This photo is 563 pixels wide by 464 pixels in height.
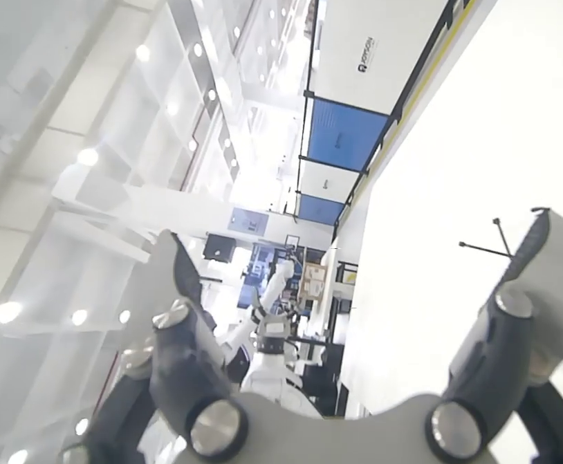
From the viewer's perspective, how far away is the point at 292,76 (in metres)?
7.010

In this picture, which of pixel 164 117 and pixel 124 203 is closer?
pixel 124 203

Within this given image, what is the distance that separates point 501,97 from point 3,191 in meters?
6.215

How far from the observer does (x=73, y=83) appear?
5.429 metres

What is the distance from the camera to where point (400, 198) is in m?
0.632

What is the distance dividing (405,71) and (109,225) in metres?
5.976

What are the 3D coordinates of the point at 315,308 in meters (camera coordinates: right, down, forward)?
(0.307, 0.572, 2.413)

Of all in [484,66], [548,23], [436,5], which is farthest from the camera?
[436,5]

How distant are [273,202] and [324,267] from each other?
5.085 meters

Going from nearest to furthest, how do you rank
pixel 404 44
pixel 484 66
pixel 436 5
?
1. pixel 484 66
2. pixel 436 5
3. pixel 404 44

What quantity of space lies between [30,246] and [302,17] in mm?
6712

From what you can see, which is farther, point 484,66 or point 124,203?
point 124,203

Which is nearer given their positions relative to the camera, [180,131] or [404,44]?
[404,44]

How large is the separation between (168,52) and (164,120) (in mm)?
1305

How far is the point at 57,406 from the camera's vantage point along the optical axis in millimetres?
5984

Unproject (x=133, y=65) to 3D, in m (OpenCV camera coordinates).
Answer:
(-2.385, -2.849, 5.767)

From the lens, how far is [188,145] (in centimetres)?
765.1

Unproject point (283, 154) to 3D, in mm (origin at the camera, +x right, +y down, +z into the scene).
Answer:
(178, -1790, 7227)

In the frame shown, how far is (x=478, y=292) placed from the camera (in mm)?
289

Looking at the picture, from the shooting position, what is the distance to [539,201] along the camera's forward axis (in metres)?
0.224

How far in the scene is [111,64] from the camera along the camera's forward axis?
544.2cm

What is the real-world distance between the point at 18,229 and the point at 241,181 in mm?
3660

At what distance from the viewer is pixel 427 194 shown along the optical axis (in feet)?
1.581
